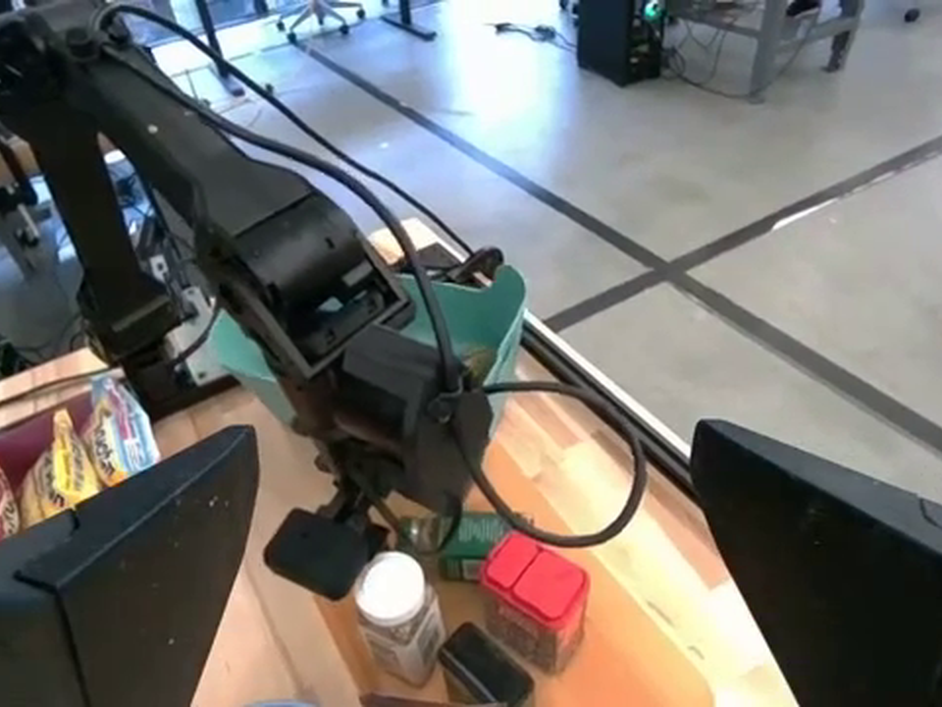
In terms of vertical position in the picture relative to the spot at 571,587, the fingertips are further up.
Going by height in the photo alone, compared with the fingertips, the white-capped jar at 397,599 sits lower.
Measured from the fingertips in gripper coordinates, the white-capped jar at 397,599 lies 3 centimetres left, 23 centimetres down and 22 centimetres forward.
